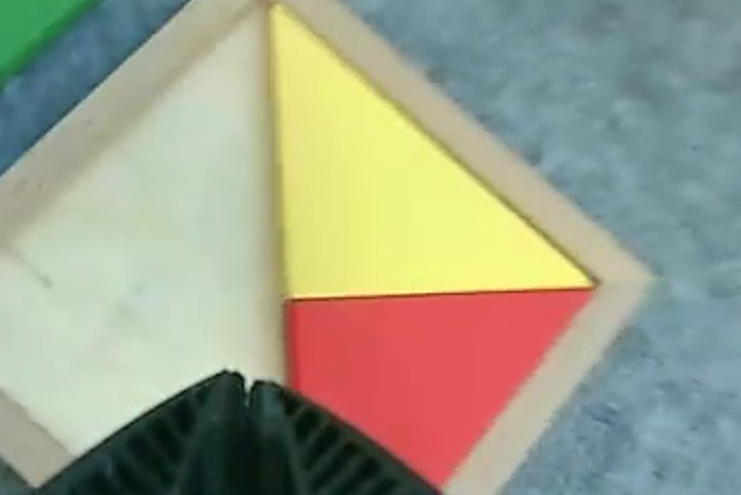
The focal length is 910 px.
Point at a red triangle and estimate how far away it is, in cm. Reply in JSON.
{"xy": [416, 370], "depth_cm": 19.1}
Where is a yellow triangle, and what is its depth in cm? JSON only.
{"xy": [386, 217], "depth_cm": 19.9}
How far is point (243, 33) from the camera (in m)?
0.207
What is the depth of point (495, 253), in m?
0.201
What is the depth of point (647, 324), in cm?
21.1
